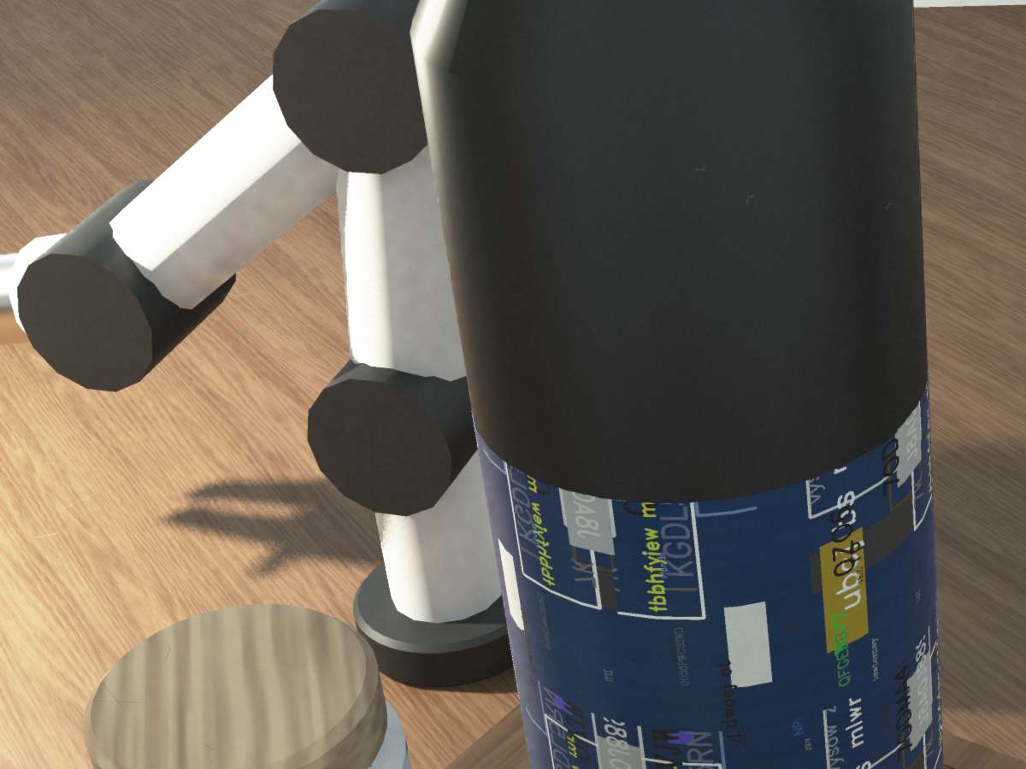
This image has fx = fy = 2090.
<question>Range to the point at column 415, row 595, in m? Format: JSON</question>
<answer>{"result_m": 1.38}</answer>
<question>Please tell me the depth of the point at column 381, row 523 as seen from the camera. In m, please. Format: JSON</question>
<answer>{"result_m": 1.37}</answer>
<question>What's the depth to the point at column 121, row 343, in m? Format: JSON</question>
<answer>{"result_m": 1.33}</answer>
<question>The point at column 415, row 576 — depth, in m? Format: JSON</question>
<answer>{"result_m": 1.37}</answer>
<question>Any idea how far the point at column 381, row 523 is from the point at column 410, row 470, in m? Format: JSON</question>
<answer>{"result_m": 0.08}</answer>
